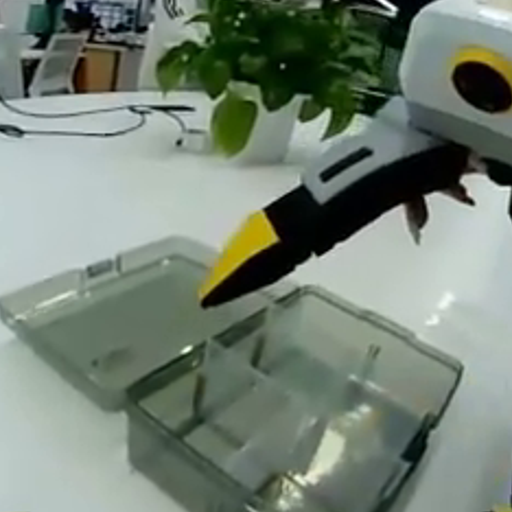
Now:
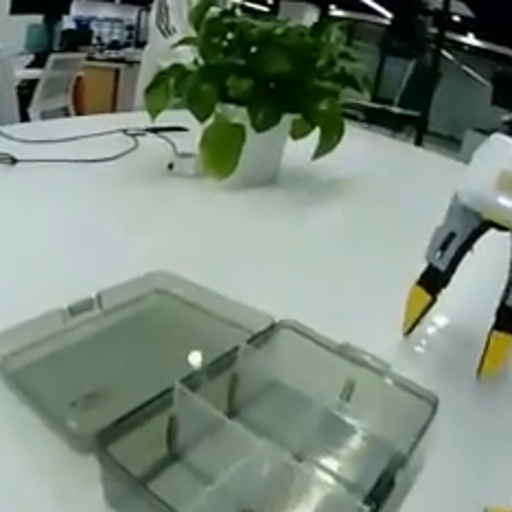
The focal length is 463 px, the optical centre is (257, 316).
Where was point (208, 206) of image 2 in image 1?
[219, 180]
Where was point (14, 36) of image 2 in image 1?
[16, 16]
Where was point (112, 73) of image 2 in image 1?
[113, 56]
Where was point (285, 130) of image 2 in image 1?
[295, 111]
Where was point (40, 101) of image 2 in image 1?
[41, 81]
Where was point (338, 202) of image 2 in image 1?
hidden
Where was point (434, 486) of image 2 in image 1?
[455, 455]
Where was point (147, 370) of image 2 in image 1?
[169, 332]
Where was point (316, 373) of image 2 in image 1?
[340, 338]
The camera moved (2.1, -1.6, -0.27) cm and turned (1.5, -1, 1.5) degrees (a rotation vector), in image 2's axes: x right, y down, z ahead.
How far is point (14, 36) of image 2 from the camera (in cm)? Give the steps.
Match in image 1: (16, 16)
Lens distortion: too large to triangulate
Depth by eye ~ 298.5 cm
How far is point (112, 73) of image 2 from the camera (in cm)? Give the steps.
Match in image 1: (113, 56)
Lens distortion: too large to triangulate
Depth by eye ~ 390.0 cm
